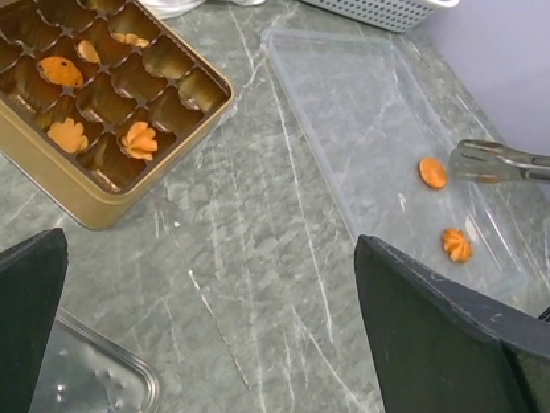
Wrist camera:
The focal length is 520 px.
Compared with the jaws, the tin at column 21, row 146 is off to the left.
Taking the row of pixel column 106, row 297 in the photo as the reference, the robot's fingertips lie above it.
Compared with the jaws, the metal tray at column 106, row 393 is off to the left.
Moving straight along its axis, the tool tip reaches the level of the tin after 0.18 metres.
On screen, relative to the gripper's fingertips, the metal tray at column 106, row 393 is lower.
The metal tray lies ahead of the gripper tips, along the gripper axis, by 0.03 metres.
